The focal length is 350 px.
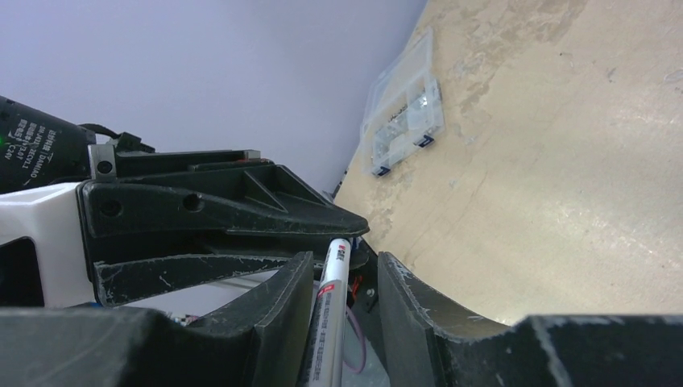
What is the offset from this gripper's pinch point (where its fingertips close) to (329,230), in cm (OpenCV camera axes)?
(-0.7, -1.1, 1.5)

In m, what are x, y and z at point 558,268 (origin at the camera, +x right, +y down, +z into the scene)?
(0.222, 0.074, 0.366)

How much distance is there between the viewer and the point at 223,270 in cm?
17.0

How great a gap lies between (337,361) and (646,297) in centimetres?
33.4

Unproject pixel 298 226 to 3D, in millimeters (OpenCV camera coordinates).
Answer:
(-23, 13, 163)

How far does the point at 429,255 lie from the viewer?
1.753 ft

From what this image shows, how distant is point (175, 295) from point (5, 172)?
89.4 centimetres

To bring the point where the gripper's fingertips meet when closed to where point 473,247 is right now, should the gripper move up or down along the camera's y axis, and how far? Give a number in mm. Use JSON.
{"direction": "down", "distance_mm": 39}

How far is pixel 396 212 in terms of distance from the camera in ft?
2.086

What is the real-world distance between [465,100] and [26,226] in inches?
22.01

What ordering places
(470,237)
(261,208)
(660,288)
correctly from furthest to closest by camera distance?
(470,237) → (660,288) → (261,208)

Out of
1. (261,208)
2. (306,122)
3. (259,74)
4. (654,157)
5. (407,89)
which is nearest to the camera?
(261,208)

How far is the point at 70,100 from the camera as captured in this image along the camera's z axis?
2.142ft

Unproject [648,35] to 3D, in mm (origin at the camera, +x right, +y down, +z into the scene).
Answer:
(311, -168, 358)

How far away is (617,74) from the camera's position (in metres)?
0.373

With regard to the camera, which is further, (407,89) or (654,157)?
(407,89)

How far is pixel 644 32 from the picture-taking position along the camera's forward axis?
1.187 feet

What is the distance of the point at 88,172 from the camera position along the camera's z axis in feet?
0.695

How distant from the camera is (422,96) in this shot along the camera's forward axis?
1.988 feet

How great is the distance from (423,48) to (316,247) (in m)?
0.642

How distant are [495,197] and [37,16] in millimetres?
803

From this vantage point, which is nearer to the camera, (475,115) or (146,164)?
(146,164)

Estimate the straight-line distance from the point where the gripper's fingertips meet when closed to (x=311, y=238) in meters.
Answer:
0.023

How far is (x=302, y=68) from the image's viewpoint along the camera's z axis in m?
0.783

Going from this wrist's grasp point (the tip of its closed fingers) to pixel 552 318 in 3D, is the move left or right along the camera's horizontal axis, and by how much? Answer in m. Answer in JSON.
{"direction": "right", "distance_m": 0.022}

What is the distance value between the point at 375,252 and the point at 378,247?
1.0 centimetres

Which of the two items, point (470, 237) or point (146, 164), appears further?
point (470, 237)
